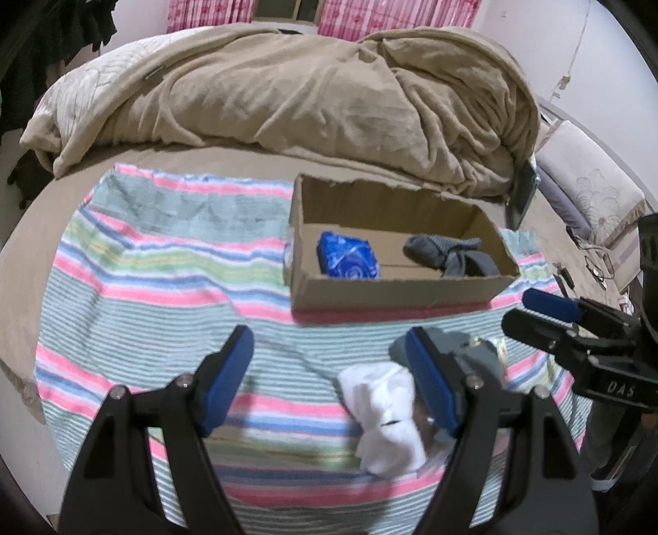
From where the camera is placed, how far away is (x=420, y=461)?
0.128m

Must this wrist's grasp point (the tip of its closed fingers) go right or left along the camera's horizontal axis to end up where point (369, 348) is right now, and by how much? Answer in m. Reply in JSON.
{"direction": "right", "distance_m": 0.038}

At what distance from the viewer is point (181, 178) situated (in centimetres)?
27.7

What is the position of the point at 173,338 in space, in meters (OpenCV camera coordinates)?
(-0.135, 0.063, 0.185)

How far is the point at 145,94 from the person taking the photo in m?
0.287

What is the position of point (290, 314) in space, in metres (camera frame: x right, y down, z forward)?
(-0.033, 0.043, 0.222)

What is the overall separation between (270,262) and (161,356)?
14.1 cm

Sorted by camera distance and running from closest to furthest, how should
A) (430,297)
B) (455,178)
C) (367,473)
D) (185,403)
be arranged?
(185,403) < (367,473) < (430,297) < (455,178)

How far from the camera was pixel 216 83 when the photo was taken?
1.051ft

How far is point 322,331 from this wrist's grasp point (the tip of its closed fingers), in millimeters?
90

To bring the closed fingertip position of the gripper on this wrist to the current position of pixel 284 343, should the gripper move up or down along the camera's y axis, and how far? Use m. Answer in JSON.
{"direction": "down", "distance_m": 0.027}

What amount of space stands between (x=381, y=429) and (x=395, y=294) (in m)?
0.112

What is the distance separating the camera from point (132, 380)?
0.150 meters

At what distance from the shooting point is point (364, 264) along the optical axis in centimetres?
24.7

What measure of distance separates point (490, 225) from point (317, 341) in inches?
10.47

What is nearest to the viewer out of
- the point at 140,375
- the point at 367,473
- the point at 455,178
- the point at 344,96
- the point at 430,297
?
the point at 367,473

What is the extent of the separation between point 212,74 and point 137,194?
26.9cm

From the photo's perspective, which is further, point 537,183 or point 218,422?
point 537,183

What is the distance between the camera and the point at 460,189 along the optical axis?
0.515 meters

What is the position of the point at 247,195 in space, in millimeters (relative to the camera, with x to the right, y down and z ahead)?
(-99, -87, 293)

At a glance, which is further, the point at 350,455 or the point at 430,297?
the point at 430,297

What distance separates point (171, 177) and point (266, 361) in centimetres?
26.1

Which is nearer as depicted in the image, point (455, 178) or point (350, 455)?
point (350, 455)

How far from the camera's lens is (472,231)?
1.043 ft

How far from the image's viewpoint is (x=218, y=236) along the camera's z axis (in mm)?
273

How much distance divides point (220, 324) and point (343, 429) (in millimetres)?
130

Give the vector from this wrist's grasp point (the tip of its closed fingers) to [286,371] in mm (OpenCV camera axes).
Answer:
(-32, 47, 53)
